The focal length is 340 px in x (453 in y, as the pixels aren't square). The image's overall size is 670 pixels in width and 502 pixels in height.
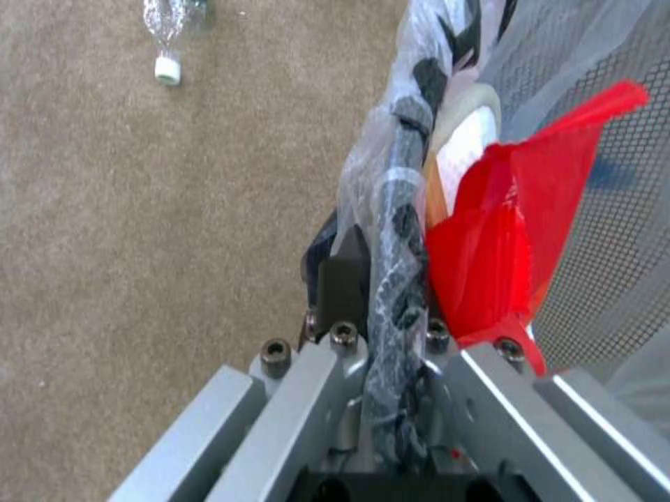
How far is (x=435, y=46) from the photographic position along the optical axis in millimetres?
121

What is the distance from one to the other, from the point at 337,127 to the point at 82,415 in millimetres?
427

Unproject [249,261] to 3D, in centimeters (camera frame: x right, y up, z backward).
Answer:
(-11.1, -0.9, -44.7)

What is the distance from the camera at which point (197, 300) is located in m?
0.421

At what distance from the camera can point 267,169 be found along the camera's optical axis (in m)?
0.489

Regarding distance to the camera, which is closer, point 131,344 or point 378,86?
point 131,344

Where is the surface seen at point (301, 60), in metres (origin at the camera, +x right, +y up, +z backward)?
(-0.052, 0.236, -0.555)

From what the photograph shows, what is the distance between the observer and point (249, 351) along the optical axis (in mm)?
417

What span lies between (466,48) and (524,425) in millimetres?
104

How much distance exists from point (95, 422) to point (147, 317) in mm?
96

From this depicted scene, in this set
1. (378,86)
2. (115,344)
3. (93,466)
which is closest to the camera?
(93,466)

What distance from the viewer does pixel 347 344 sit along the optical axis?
9.8 centimetres

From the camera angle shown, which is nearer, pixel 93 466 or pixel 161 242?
pixel 93 466

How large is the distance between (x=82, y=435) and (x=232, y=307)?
0.183 meters

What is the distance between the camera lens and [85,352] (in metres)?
0.379

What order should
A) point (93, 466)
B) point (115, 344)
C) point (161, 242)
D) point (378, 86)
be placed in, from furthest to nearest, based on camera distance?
point (378, 86) > point (161, 242) > point (115, 344) > point (93, 466)

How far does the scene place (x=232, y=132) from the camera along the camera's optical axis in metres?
0.494

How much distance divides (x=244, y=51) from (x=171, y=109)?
0.136m

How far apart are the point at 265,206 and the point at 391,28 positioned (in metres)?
0.350

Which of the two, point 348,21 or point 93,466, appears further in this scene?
point 348,21

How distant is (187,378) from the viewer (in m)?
0.395

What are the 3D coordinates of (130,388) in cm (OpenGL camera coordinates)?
(-22.8, -11.4, -37.9)

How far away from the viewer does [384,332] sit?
99 mm
